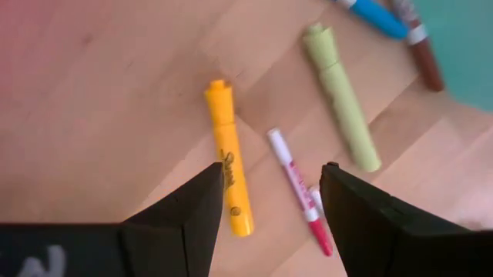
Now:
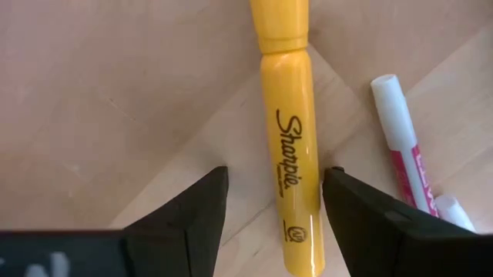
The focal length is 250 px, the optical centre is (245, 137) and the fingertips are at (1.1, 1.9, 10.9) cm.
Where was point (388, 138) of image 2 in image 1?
[278, 159]
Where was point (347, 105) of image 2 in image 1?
[257, 143]
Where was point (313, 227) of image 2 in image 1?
[245, 206]
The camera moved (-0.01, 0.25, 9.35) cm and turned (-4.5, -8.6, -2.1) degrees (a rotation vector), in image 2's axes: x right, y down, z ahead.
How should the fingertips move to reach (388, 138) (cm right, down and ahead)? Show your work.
Same point in image 1: (278, 159)
Lens distortion: small
Without the rotation = (278, 159) rotated by (4.5, 8.6, 2.1) degrees = (317, 142)
Shift in x = 317 - 388 = -71 px
Pixels from centre = 317 - 245 = 72 px
Depth = (focal length · move right - pixels from centre · move ahead) / shift = (250 · (-0.01) - 72 · 9.35) / (-71) = (-2.5 - 673.2) / (-71) = -675.7 / (-71) = 9.5 cm
Right of the camera = (x - centre x) · depth / focal length = (388 - 245) · 9.5 / 250 = 5.4 cm
Down from the camera = (y - centre y) · depth / focal length = (138 - 137) · 9.5 / 250 = 0.0 cm
From the fingertips = (right, down, depth) - fingertips = (5.4, 0.0, 9.5) - (1.1, 1.9, 10.9) = (4.3, -1.9, -1.4) cm
Is that point where the fingertips would close? no
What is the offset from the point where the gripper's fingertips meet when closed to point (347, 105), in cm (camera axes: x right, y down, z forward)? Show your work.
Same point in image 1: (257, 143)
Lens distortion: small
Without the rotation = (257, 143) rotated by (4.5, 8.6, 2.1) degrees = (295, 124)
Shift in x = 295 - 347 = -52 px
Pixels from centre = 295 - 245 = 50 px
Depth = (focal length · move right - pixels from centre · move ahead) / shift = (250 · (-0.01) - 50 · 9.35) / (-52) = (-2.5 - 467.5) / (-52) = -470 / (-52) = 9.0 cm
Right of the camera = (x - centre x) · depth / focal length = (347 - 245) · 9.0 / 250 = 3.7 cm
Down from the camera = (y - centre y) · depth / focal length = (105 - 137) · 9.0 / 250 = -1.2 cm
From the fingertips = (right, down, depth) - fingertips = (3.7, -1.2, 9.0) - (1.1, 1.9, 10.9) = (2.6, -3.1, -1.9) cm
Is that point where the fingertips would close? no
